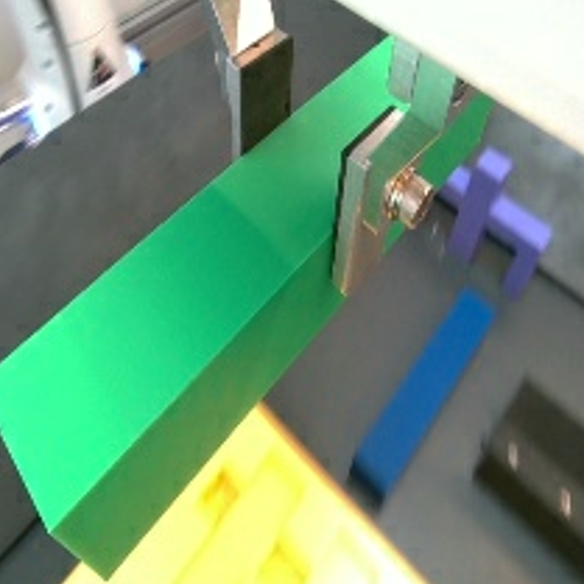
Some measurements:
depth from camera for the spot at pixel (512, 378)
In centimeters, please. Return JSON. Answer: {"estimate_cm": 46.7}
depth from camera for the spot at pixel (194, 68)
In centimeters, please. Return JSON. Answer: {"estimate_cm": 46.5}
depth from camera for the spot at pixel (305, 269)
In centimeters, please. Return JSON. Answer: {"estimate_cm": 14.0}
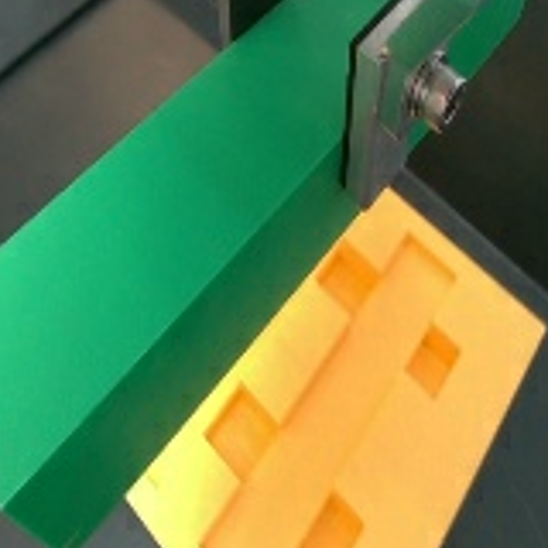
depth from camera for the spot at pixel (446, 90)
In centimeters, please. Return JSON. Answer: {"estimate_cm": 10.6}
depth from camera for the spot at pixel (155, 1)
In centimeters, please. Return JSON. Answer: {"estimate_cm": 52.4}
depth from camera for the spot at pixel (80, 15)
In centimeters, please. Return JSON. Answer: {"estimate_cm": 51.5}
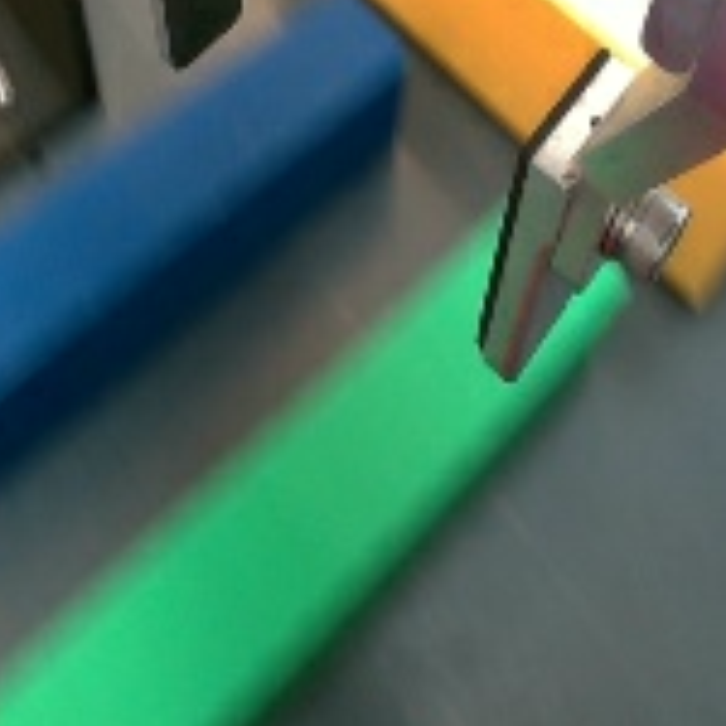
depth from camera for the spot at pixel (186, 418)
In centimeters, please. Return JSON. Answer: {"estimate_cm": 24.0}
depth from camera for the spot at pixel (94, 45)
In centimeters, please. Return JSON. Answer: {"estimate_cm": 30.4}
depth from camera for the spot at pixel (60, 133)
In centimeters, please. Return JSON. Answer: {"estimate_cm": 28.3}
